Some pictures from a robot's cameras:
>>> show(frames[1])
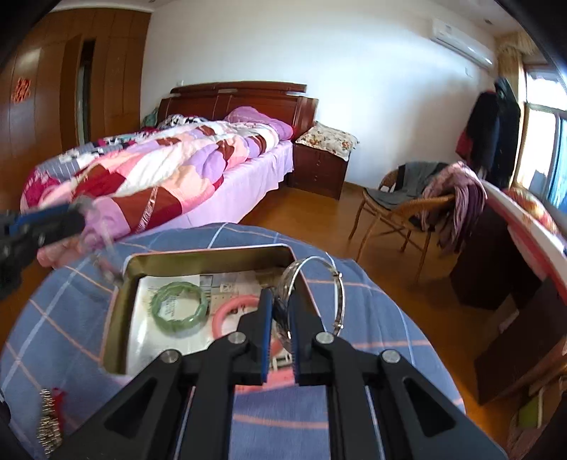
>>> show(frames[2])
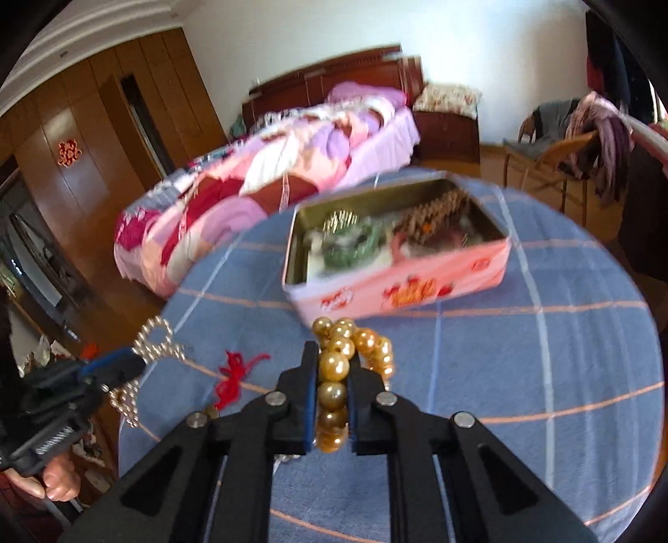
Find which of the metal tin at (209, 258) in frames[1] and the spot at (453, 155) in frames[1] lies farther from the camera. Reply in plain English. It would be the spot at (453, 155) in frames[1].
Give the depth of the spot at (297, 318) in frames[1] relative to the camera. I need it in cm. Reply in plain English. Its depth is about 9.5 cm.
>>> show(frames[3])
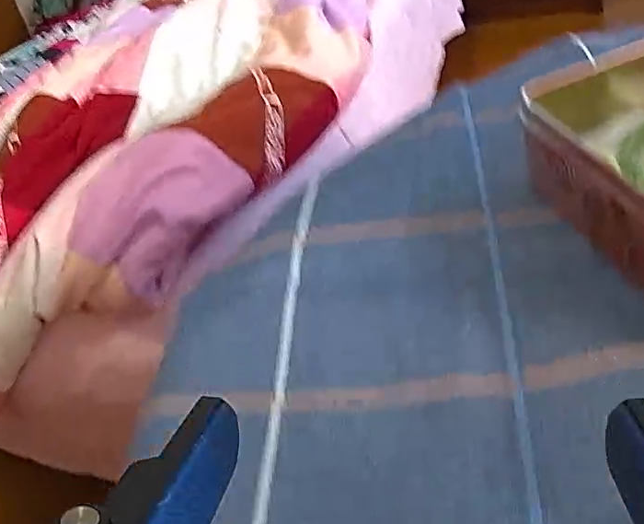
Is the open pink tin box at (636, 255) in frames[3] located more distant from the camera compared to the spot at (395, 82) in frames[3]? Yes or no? no
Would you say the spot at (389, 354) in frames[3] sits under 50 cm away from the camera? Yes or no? yes
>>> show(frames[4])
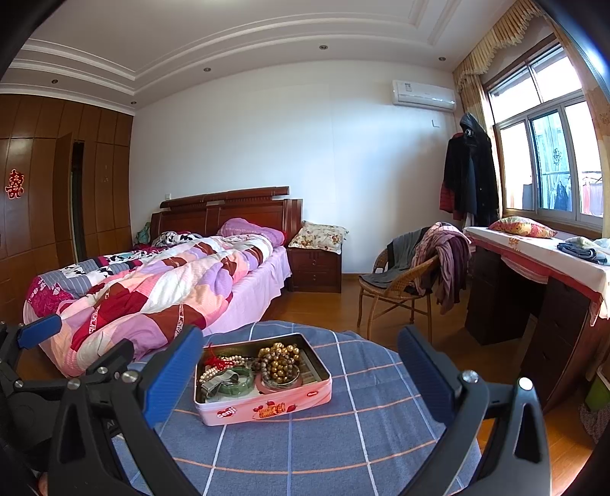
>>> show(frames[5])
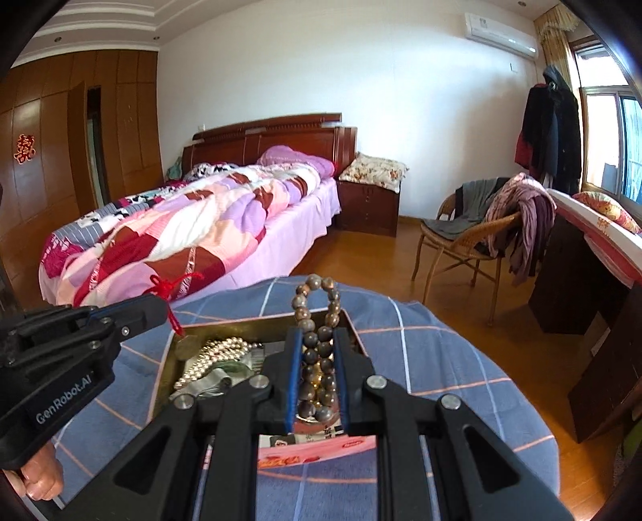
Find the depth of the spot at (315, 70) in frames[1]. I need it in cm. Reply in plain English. Depth: 171.1 cm.
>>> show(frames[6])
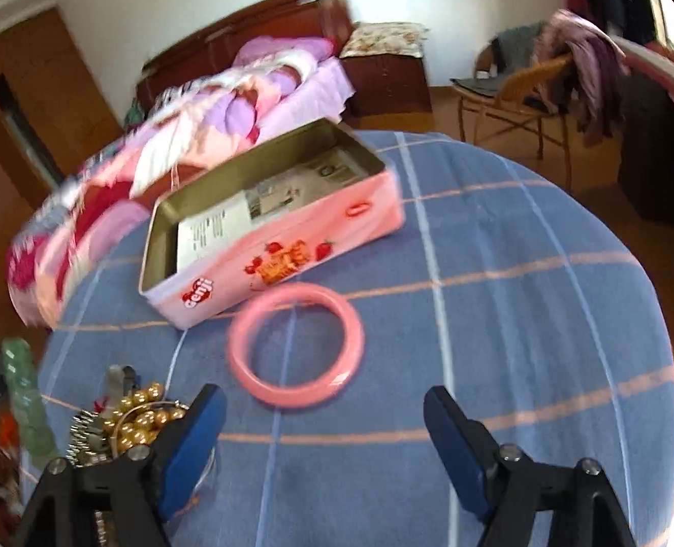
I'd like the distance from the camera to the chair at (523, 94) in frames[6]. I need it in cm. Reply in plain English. 73.7 cm or so.
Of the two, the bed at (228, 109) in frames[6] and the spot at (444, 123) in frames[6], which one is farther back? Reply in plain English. The farther one is the spot at (444, 123) in frames[6].
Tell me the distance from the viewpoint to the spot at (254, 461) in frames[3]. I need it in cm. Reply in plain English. That's 19.7 cm.
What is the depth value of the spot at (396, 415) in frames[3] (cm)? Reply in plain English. Depth: 19.7 cm.
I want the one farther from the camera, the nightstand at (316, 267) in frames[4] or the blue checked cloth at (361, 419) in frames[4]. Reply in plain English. The nightstand is the farther one.
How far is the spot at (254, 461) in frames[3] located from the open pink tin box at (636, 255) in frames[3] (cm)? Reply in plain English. It comes to 16.5 cm.
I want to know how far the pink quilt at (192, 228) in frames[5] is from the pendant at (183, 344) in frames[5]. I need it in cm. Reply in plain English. Approximately 64.1 cm.
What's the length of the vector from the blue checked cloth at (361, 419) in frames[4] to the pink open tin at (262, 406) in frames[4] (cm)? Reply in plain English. I get 13.7 cm.
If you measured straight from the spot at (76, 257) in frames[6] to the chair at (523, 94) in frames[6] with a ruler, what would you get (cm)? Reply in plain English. About 132.1 cm.
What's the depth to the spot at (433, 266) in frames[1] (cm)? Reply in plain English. 129.6 cm or so.
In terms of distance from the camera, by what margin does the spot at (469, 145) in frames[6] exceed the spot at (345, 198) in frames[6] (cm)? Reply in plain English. It's 8.5 cm deeper.
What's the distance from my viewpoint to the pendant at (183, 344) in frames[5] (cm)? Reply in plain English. Around 24.5 cm.
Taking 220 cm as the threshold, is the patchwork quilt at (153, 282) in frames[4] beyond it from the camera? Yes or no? no
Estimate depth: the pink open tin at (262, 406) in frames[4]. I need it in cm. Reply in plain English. It's about 26.7 cm away.
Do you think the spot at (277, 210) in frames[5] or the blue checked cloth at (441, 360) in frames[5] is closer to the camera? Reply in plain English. That would be the blue checked cloth at (441, 360) in frames[5].
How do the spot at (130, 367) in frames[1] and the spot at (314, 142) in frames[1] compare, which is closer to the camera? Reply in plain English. The spot at (130, 367) in frames[1] is closer to the camera.
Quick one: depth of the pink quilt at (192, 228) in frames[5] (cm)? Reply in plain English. Its depth is about 77.5 cm.
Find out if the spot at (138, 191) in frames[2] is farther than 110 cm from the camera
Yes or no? yes
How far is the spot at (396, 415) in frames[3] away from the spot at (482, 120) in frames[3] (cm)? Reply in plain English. About 19.3 cm.
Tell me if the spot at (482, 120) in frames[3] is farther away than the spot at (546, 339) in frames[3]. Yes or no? yes
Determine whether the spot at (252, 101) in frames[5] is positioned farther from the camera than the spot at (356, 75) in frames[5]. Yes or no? yes
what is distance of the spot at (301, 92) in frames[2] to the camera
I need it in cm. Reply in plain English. 200.4 cm from the camera.
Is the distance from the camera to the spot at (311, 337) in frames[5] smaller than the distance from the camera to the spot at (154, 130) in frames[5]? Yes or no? yes
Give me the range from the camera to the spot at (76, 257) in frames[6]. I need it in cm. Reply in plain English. Maybe 54.1 cm.
